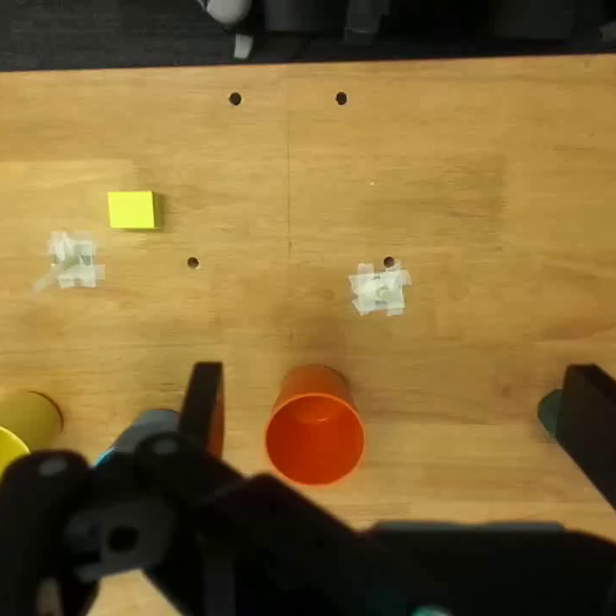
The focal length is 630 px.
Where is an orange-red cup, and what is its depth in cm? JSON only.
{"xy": [315, 436], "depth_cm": 53.8}
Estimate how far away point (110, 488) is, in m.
0.11
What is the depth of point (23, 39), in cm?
120.4
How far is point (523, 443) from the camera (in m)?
0.55
